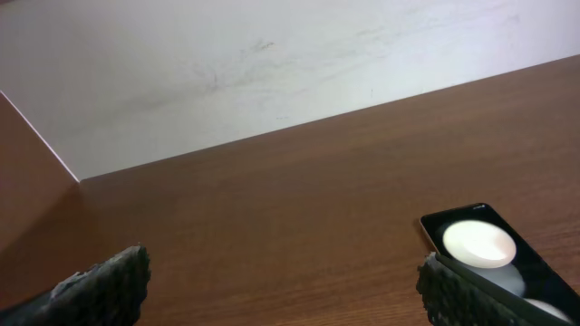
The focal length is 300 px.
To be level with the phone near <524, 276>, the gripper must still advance 0.098 m.
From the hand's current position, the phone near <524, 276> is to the right.
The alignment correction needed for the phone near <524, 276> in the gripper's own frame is 0.187 m to the right and 0.111 m down.
